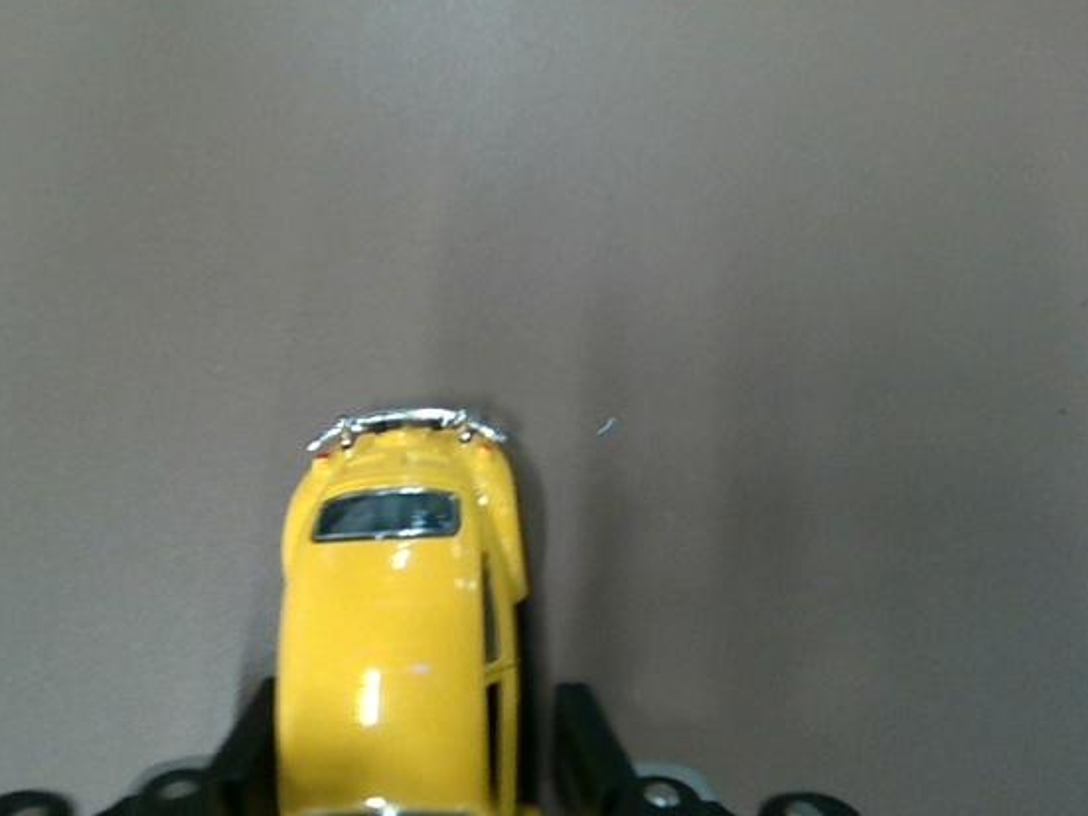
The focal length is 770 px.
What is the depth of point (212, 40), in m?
0.198
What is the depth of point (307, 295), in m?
0.180
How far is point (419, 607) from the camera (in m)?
0.127
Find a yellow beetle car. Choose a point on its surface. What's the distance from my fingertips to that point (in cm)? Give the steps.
Where the fingertips would meet: pixel (428, 718), depth ≈ 16.4 cm
Yellow beetle car: pixel (401, 538), depth ≈ 13.0 cm
Forward = object depth - fingertip depth = 13.0 - 16.4 = -3.4 cm
Right of the fingertips ≈ -0.2 cm
Down from the fingertips ≈ -4.4 cm
Distance = √(forward² + right² + down²) = √((-3.4)² + (-0.2)² + (-4.4)²) = 5.6 cm
